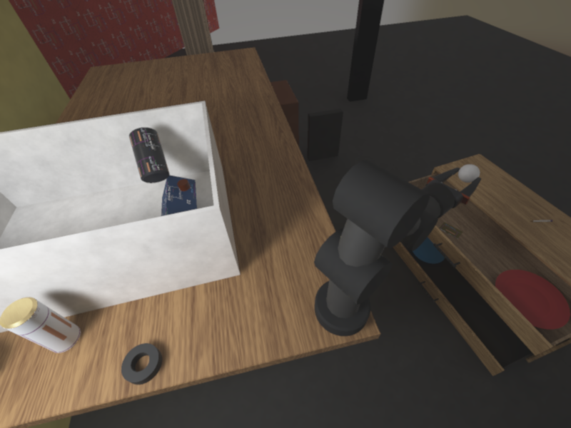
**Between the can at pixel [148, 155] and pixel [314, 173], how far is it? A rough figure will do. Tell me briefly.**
Somewhere around 161 cm.

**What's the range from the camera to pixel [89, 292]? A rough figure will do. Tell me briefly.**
That's 55 cm.

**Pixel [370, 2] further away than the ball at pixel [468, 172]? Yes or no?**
Yes

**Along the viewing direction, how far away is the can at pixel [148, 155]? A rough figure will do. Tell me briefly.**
It's 67 cm away.

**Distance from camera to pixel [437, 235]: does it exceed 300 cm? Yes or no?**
No

